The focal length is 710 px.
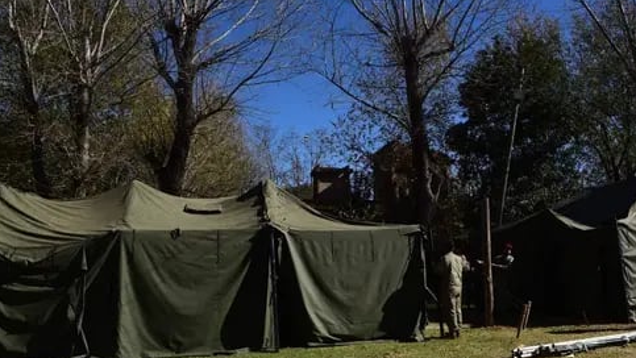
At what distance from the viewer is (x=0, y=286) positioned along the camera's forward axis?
1137cm

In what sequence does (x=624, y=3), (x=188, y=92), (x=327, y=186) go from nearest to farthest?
1. (x=188, y=92)
2. (x=624, y=3)
3. (x=327, y=186)

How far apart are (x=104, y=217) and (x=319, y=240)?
3693mm

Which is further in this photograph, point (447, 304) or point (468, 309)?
point (468, 309)

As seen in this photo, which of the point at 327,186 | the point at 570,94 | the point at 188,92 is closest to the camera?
the point at 188,92

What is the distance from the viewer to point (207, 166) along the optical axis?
28448mm

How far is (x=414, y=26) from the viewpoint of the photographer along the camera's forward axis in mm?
17568

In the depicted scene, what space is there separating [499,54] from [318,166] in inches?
529

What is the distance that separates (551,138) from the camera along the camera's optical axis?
27.5 metres

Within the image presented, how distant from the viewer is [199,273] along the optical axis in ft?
38.3

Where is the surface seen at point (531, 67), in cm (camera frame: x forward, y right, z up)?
(2692, 815, 425)

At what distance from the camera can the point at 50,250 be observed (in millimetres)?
11432

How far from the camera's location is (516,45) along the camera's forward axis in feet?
90.3

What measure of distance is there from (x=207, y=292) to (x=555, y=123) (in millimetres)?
19666

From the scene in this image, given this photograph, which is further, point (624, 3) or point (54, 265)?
point (624, 3)

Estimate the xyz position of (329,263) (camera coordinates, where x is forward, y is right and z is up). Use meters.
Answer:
(12.29, 0.21, -1.47)

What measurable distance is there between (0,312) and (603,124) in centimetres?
2322

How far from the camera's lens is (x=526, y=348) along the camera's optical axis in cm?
1040

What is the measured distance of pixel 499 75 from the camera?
27.1 metres

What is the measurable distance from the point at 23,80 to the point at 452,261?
12.0 meters

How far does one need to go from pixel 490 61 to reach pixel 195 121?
47.0 feet

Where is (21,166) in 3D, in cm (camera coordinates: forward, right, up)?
(2109, -873, 37)
